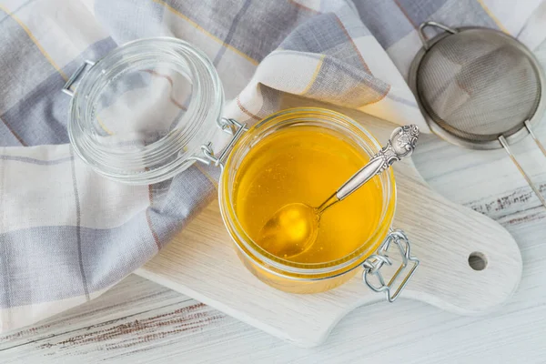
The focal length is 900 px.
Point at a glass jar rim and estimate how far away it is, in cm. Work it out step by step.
Location: (288, 264)
Edges: (293, 277), (318, 107)
Size in pixels = √((318 - 293)² + (277 - 107)²) = 172 px
Physical size ≈ 9.2 cm
Depth = focal length × physical size / size in pixels = 900 × 9.2 / 172 = 48.1 cm
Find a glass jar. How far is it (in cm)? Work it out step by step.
Location: (187, 127)
Edges: (80, 67), (410, 275)
Size in pixels = √((410 - 80)² + (275 - 67)²) = 390 px
Physical size ≈ 23.1 cm
Depth = focal length × physical size / size in pixels = 900 × 23.1 / 390 = 53.3 cm
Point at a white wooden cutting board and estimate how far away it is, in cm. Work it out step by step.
Location: (319, 312)
Edges: (139, 274), (516, 247)
Size in pixels = √((516 - 139)² + (274 - 247)²) = 378 px
Physical size ≈ 22.9 cm
Depth = focal length × physical size / size in pixels = 900 × 22.9 / 378 = 54.5 cm
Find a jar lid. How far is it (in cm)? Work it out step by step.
Location: (146, 110)
Edges: (80, 156), (211, 65)
Size in pixels = √((211 - 80)² + (156 - 65)²) = 160 px
Physical size ≈ 9.7 cm
Depth = focal length × physical size / size in pixels = 900 × 9.7 / 160 = 54.6 cm
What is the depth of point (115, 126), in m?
0.546
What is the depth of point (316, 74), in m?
0.533
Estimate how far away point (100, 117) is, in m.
0.549
